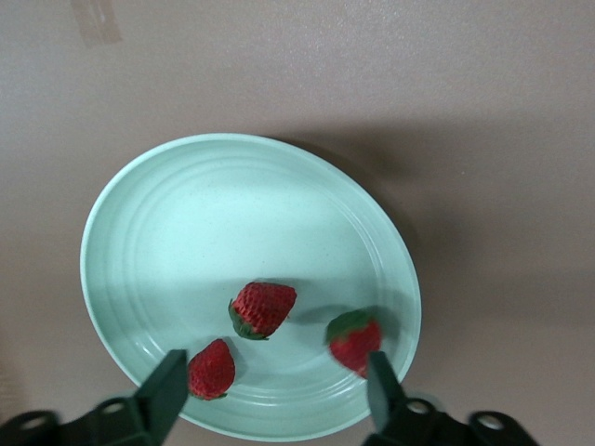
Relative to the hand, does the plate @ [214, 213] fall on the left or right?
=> left
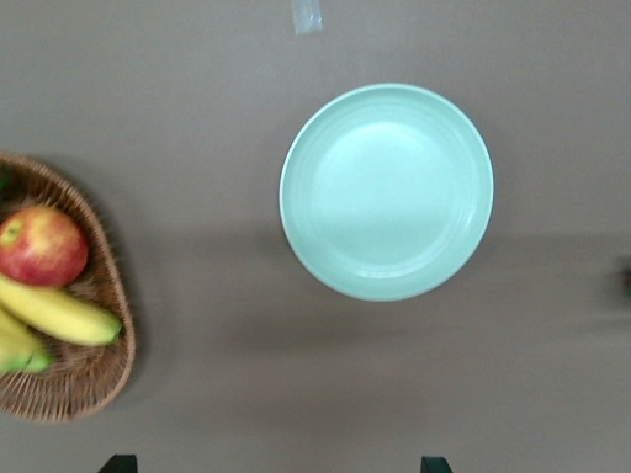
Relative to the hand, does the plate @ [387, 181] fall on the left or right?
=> right
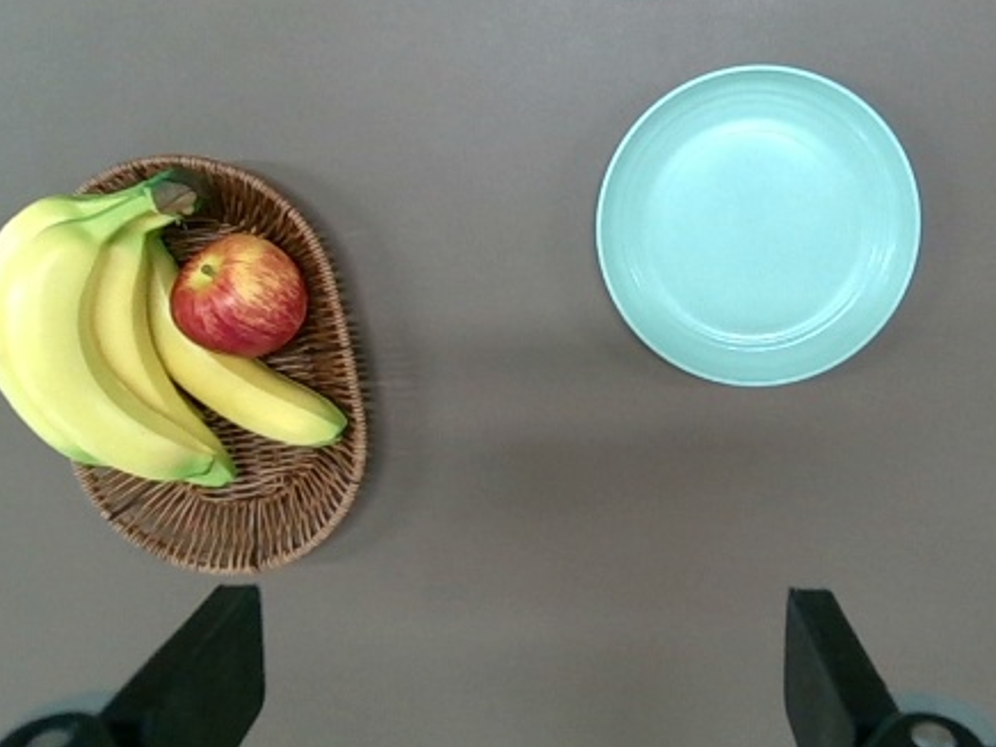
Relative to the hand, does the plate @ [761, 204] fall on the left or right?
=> right
